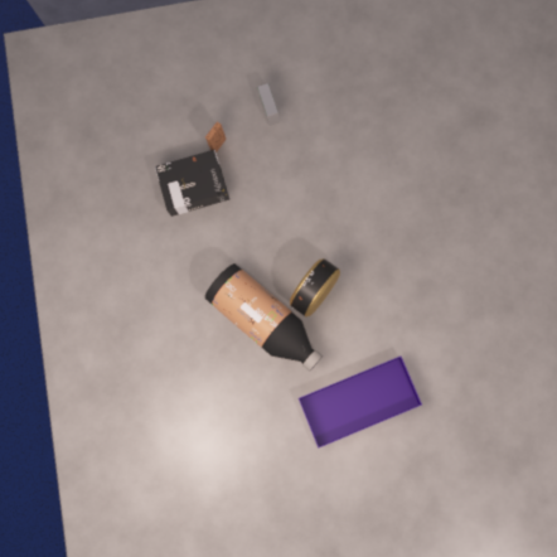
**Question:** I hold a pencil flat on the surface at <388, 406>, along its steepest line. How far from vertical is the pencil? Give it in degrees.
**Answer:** 90

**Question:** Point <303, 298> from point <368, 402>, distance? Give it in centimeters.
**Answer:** 18.7

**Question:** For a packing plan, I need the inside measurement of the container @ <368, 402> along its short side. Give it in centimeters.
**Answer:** 7.3

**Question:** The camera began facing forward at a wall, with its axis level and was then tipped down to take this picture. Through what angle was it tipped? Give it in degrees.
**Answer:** 78

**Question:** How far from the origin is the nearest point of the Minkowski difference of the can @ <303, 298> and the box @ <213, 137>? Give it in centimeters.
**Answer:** 24.2

